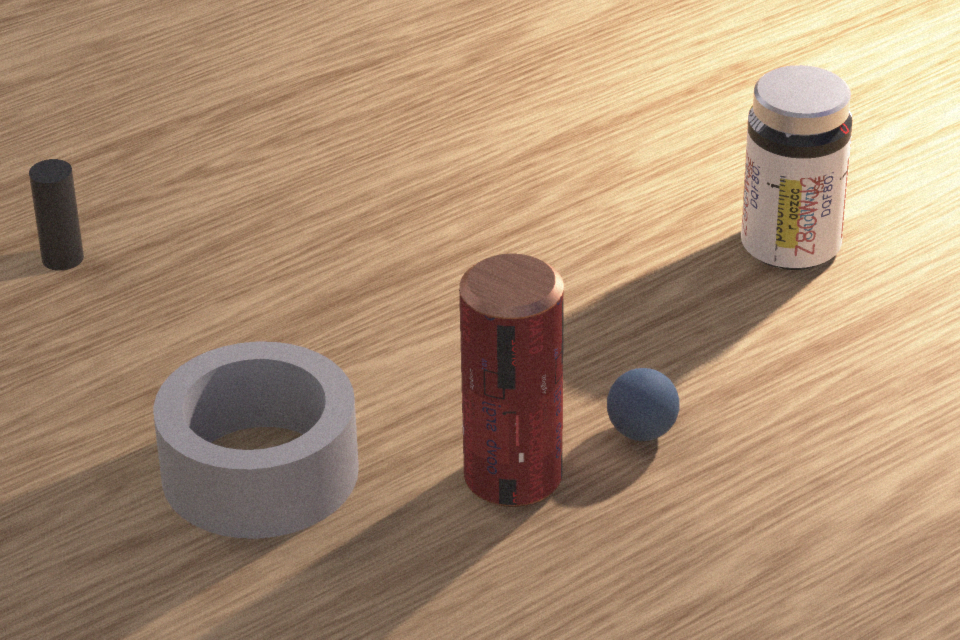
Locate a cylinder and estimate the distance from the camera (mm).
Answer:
(56, 214), 1503 mm

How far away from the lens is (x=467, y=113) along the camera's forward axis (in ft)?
5.44

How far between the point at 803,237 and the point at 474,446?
27.6cm

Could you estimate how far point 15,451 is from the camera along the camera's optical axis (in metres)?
1.40

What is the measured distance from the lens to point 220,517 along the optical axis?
133.1 centimetres

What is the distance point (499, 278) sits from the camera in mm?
1290

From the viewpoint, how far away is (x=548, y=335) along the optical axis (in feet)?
4.22

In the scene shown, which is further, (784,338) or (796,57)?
(796,57)

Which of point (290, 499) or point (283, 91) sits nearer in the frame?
point (290, 499)

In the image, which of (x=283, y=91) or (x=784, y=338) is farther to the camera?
(x=283, y=91)

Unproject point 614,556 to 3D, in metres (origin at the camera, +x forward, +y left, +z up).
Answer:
(1.322, -0.070, -0.123)

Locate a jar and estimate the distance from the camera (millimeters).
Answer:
(796,167), 1465 millimeters

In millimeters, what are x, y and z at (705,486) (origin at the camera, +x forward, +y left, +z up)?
(1364, -121, -89)

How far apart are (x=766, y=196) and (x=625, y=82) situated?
228 millimetres

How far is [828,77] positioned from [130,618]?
514 millimetres

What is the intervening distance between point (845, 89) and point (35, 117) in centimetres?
53.8

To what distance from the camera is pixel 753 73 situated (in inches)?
66.62

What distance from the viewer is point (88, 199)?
158.7 cm

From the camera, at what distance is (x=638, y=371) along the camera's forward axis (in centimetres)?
138.1
